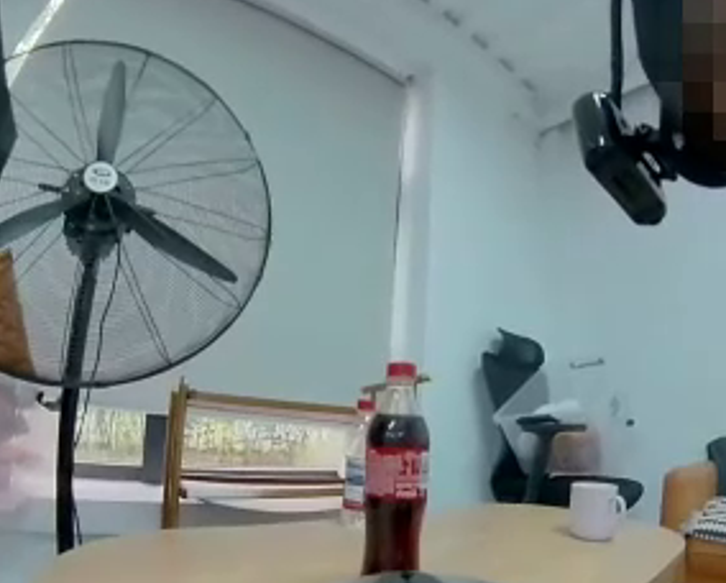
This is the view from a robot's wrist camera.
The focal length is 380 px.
Need depth of the standing fan @ (x=106, y=216) from the camera. Report lengths in cm. Tell me briefly. Don't guess: give 'not visible' if it isn't shown. The depth is 73 centimeters.
Along the viewing direction, how far away is the point at (x=484, y=264)? Report lengths in cm. Tell me briefly. Approximately 188 centimeters.
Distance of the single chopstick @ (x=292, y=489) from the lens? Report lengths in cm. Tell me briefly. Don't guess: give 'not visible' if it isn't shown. not visible
So how far is the point at (x=719, y=364) from the point at (x=609, y=369)? Report lengths in cm. Tell me briefly. Approximately 53 centimeters.
